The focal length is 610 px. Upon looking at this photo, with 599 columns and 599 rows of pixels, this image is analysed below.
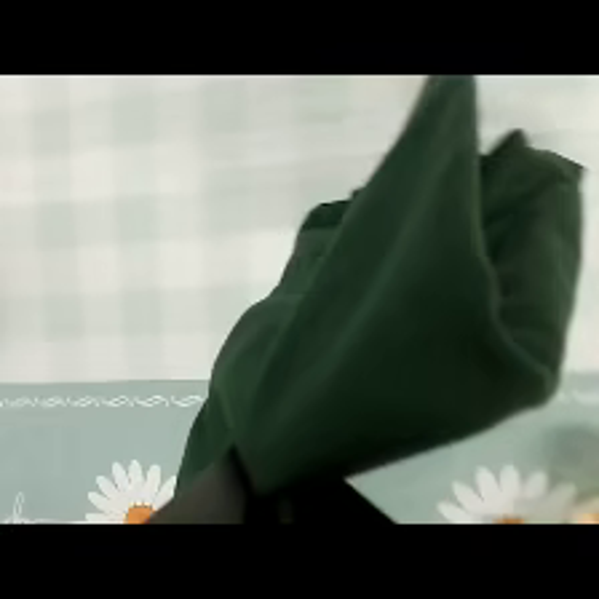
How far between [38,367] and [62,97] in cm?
25.1

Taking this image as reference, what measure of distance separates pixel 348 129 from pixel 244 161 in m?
0.089

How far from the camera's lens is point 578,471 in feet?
1.523

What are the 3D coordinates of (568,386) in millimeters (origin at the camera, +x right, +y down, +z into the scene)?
(230, 40, 459)

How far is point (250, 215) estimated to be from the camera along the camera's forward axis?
0.514 m

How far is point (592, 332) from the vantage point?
0.450 meters

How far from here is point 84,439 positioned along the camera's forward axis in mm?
585

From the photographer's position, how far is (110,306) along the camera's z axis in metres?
0.563

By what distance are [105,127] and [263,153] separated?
0.488ft

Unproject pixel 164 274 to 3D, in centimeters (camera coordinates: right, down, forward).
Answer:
(-8.5, -5.2, 54.3)

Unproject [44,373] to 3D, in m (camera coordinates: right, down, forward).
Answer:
(-0.208, 0.039, 0.591)

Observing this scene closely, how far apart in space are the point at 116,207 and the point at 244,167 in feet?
0.411

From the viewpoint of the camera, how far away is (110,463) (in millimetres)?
579

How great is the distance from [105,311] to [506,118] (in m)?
0.369

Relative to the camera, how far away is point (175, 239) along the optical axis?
0.536 m

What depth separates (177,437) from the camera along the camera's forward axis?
0.553 metres

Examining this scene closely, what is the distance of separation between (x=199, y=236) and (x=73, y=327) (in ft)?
0.503

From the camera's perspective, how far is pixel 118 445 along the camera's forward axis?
57.5 cm
